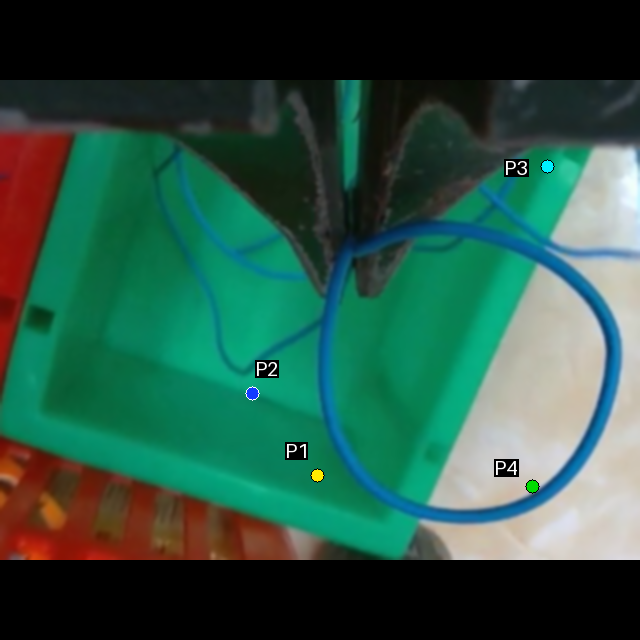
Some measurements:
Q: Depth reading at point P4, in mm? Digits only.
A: 295
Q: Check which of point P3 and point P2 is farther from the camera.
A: point P2
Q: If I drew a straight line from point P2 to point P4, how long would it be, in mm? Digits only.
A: 123
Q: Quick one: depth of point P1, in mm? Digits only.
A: 221
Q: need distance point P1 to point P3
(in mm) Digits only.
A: 110
